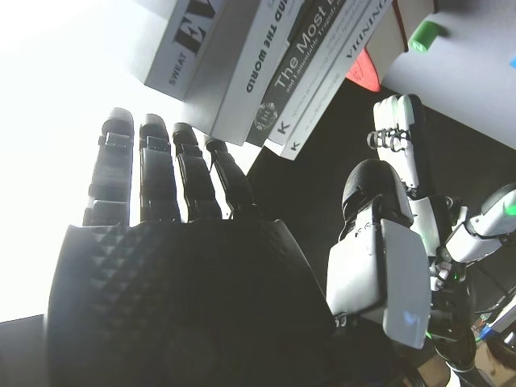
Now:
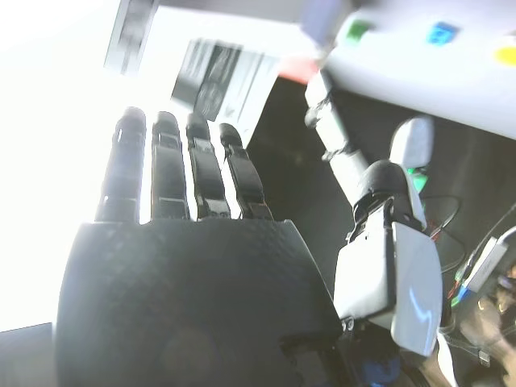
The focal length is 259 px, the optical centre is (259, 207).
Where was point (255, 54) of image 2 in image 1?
[327, 61]
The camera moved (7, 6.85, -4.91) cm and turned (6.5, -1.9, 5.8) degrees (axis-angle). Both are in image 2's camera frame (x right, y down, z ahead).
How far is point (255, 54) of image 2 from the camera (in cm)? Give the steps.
Same point in image 1: (327, 61)
Lens distortion: small
Corrected for the turn = (327, 61) rotated by (-6.5, 1.9, -5.8) degrees = (319, 90)
Shift in x = 319 - 255 = 64 px
Pixels from centre = 319 - 259 = 60 px
Depth = (focal length * move right - pixels from centre * move ahead) / shift = (259 * 7 - 60 * (-4.91)) / 64 = (1813 - (-294.6)) / 64 = 2107.6 / 64 = 32.9 cm
